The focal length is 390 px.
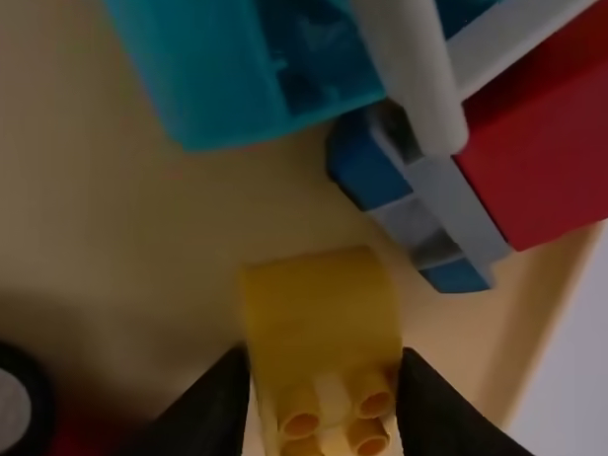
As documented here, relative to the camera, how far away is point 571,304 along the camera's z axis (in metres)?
0.125

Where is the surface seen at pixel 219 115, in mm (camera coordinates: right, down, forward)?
(-10, -14, 48)

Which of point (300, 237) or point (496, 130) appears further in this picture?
point (300, 237)

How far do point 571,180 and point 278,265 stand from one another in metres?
0.059

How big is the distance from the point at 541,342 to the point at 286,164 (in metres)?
0.103

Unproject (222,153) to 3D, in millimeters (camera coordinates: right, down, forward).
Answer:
(-15, -14, 73)

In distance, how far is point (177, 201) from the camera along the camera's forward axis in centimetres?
7.5

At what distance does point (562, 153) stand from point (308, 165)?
4.5 cm

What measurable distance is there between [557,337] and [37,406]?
0.154m

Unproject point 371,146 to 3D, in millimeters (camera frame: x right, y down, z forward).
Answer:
(11, -14, 64)

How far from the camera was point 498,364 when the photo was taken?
0.126 meters

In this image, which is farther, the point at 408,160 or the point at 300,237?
the point at 300,237

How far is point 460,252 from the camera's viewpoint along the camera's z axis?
7.9cm

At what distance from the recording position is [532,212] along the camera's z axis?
71mm

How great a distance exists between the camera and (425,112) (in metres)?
0.043

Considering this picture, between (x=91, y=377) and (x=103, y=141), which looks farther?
(x=91, y=377)

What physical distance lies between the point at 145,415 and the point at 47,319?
0.037 m

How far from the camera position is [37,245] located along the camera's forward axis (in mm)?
72

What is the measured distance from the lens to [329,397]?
8.2 centimetres

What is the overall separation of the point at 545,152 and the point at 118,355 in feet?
0.312

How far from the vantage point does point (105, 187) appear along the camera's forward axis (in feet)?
0.230
